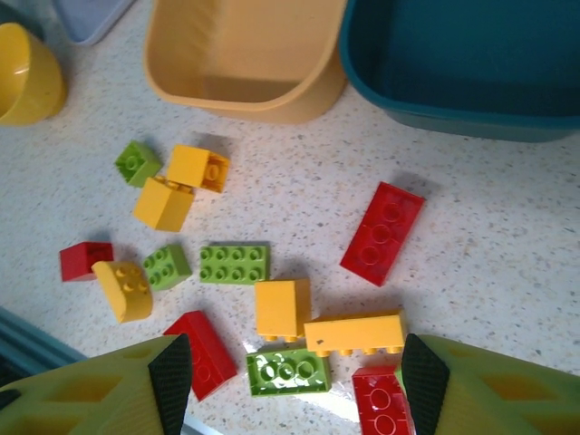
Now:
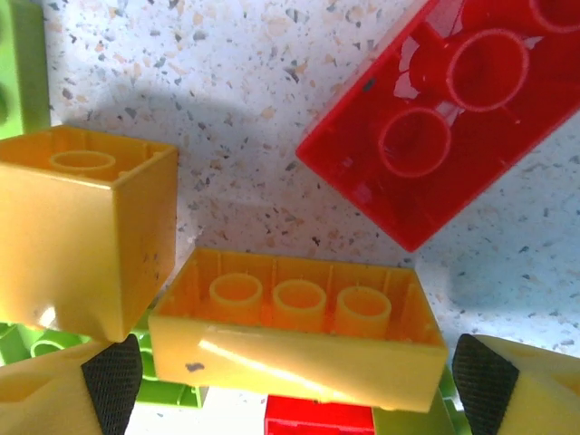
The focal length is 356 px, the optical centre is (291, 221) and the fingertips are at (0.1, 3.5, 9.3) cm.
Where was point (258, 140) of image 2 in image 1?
[334, 270]
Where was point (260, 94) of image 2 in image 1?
[332, 256]
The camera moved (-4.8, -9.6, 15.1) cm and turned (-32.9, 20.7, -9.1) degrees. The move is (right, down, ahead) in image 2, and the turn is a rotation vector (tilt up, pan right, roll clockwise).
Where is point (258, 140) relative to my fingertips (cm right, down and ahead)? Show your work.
In image 1: (334, 270)
Lens distortion: small
Without the rotation = (334, 270) rotated by (32.9, -20.7, 9.1) degrees = (207, 47)
Parallax in y = 47 − 140 = -93 px
Pixels from centre = 47 − 221 = -174 px
Depth = (focal length × move down − pixels from centre × move ahead) / parallax = (356 × (-9.6) − (-174) × 15.1) / (-93) = (-3417.6 − (-2627.4)) / (-93) = -790.2 / (-93) = 8.5 cm
Right of the camera = (x − centre x) × depth / focal length = (258 − 291) × 8.5 / 356 = -0.8 cm
Down from the camera = (y − centre y) × depth / focal length = (140 − 221) × 8.5 / 356 = -1.9 cm
Offset = (right, down, depth) − fingertips = (-0.8, -1.9, 8.5) − (0.1, 3.5, 9.3) = (-0.9, -5.4, -0.8) cm
Between the fingers? no
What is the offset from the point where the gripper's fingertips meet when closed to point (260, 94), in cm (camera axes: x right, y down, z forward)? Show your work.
In image 1: (332, 256)
Lens distortion: small
Without the rotation = (332, 256) rotated by (32.9, -20.7, 9.1) degrees = (207, 29)
Parallax in y = 29 − 94 = -65 px
Pixels from centre = 29 − 221 = -192 px
Depth = (focal length × move down − pixels from centre × move ahead) / parallax = (356 × (-9.6) − (-192) × 15.1) / (-65) = (-3417.6 − (-2899.2)) / (-65) = -518.4 / (-65) = 8.0 cm
Right of the camera = (x − centre x) × depth / focal length = (260 − 291) × 8.0 / 356 = -0.7 cm
Down from the camera = (y − centre y) × depth / focal length = (94 − 221) × 8.0 / 356 = -2.9 cm
Offset = (right, down, depth) − fingertips = (-0.7, -2.9, 8.0) − (0.1, 3.5, 9.3) = (-0.8, -6.4, -1.3) cm
Between the fingers? no
